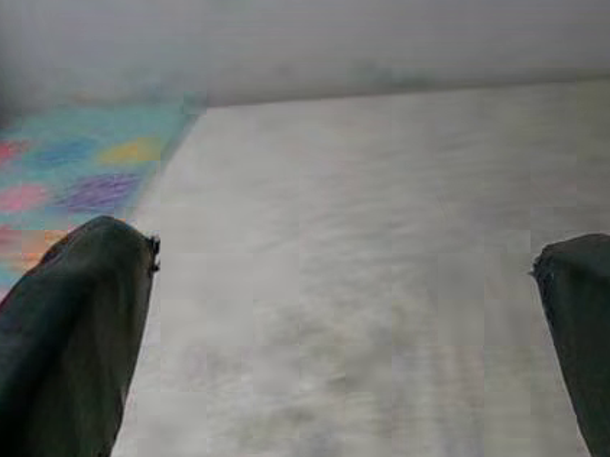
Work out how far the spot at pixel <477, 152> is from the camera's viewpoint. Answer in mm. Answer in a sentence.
The z-distance from the camera to the spot at pixel <477, 152> is 1011 mm.

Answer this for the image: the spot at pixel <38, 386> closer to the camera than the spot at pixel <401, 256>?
Yes.

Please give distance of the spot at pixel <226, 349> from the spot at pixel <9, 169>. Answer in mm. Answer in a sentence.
The vector from the spot at pixel <226, 349> to the spot at pixel <9, 169> has a length of 734 mm.

